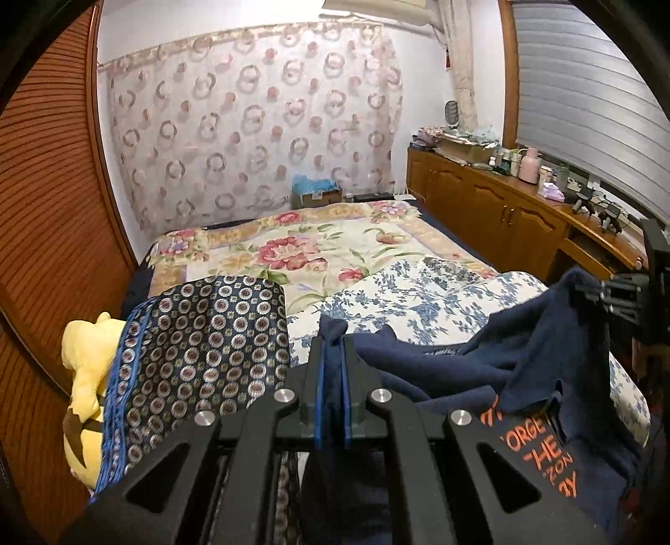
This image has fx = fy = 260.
Between point (335, 88) and point (492, 281), the one lying at greater depth is point (335, 88).
Point (284, 154) has a depth from the camera of 174.9 cm.
Comparing point (269, 341) with point (419, 85), the nearer to the camera is point (269, 341).
The distance separating point (335, 88) and point (419, 85) is roughly 77.7 cm.
From the lens, point (314, 239) is about 114.2 cm away.
